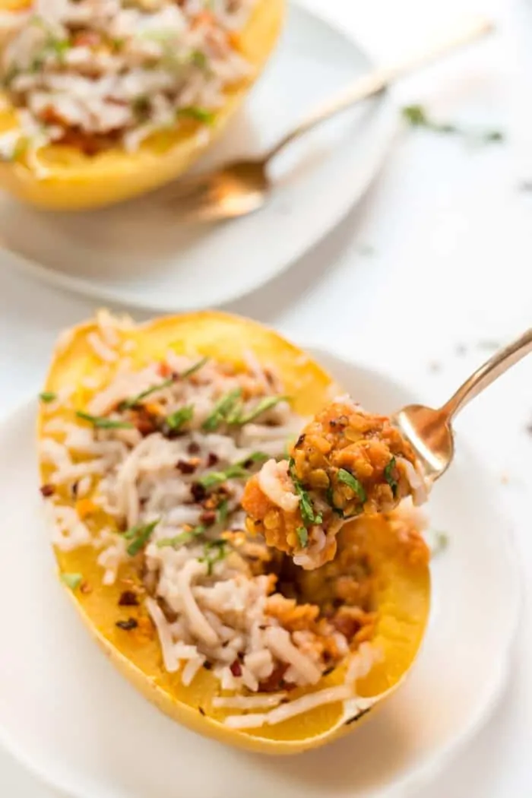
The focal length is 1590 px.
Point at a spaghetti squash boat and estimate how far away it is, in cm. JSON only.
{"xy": [194, 542], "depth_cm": 53.4}
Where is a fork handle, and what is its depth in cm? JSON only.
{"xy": [387, 77], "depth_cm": 72.0}
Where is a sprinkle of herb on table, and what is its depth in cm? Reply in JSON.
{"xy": [429, 124], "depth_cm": 74.4}
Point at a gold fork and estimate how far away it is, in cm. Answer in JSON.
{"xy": [253, 172], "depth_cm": 69.1}
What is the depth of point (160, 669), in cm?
51.2
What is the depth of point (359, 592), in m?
0.531
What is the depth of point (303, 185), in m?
0.691
